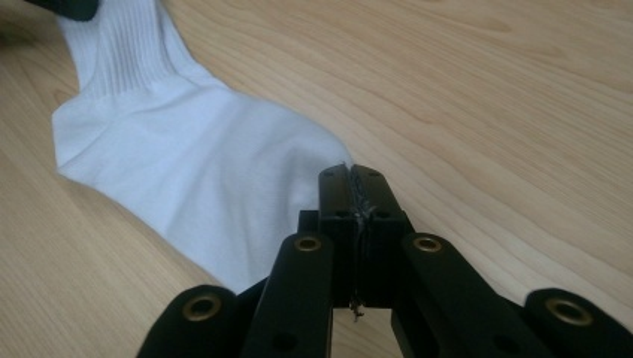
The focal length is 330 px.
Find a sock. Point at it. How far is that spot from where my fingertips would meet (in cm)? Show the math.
Where the fingertips would meet: at (341, 197), depth ~ 11.2 cm
Sock: at (208, 158), depth ~ 18.0 cm
Forward = object depth - fingertip depth = 18.0 - 11.2 = 6.8 cm
Right of the fingertips ~ -6.9 cm
Down from the fingertips ~ -1.8 cm
Straight-line distance = sqrt(forward**2 + right**2 + down**2) = sqrt(6.8**2 + (-6.9)**2 + (-1.8)**2) = 9.9 cm
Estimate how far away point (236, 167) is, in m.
0.17
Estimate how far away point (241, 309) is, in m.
0.06
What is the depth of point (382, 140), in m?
0.19
